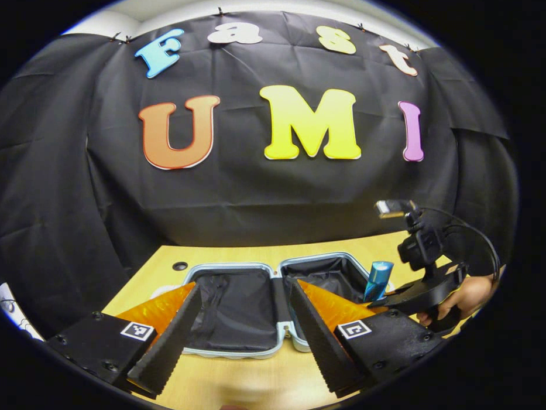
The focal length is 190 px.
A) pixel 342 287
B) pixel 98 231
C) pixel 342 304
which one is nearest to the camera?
pixel 342 304

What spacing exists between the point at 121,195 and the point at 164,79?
0.56m

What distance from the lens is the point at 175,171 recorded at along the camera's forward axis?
0.58 m

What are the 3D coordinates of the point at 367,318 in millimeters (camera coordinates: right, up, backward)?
(52, -66, -72)

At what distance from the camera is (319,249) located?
2.194 ft

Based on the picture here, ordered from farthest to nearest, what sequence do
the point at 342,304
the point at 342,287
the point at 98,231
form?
the point at 98,231
the point at 342,287
the point at 342,304

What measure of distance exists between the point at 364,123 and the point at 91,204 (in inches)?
43.62

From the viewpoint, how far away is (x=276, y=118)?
55.6 cm

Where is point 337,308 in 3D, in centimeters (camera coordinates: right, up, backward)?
(4.3, -7.2, -9.6)

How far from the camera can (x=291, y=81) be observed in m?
0.53

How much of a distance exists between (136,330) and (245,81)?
72.9cm

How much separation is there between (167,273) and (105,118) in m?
0.72

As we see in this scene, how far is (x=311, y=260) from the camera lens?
49.5 centimetres

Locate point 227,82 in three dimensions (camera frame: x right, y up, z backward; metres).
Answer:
(-0.142, 0.499, -0.520)

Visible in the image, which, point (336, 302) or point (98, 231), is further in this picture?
point (98, 231)

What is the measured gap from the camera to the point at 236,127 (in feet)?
1.85

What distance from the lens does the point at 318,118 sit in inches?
22.33

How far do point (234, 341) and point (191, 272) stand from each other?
231 mm

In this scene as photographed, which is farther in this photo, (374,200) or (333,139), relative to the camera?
(374,200)

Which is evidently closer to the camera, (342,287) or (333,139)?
(342,287)

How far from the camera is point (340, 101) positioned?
56.0 cm

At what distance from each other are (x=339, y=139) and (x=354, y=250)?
0.46 metres

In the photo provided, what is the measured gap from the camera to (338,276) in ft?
1.56
